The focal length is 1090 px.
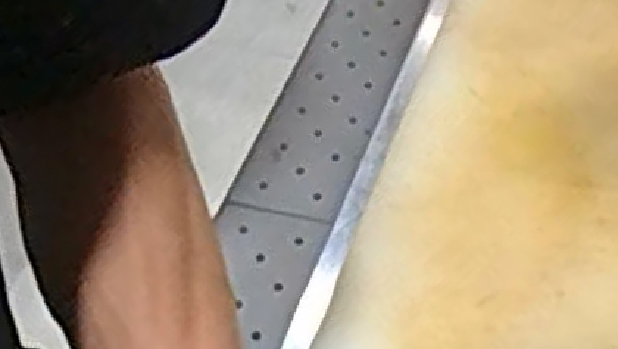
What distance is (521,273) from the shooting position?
682 mm

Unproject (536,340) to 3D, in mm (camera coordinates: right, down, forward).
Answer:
(135, 99, 636)

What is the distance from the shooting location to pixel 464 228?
71.5 centimetres

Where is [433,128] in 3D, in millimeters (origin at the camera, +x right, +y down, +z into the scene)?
(90, -33, 783)

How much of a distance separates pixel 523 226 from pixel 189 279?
0.322 metres

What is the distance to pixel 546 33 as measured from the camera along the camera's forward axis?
844mm

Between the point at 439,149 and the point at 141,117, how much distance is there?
0.349 meters

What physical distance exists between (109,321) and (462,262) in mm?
309

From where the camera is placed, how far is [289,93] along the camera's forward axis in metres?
2.085

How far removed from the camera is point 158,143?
1.505 ft

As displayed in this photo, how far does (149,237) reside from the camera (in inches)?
17.59

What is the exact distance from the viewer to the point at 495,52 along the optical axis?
837mm

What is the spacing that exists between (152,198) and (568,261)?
12.93 inches

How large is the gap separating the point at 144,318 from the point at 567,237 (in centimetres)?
34.7

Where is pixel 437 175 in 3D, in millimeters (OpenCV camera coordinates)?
(89, 1, 750)

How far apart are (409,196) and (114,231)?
0.325 metres

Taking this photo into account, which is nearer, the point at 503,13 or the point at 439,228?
the point at 439,228

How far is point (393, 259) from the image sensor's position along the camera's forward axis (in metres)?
0.701

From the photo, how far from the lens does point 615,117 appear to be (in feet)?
2.522
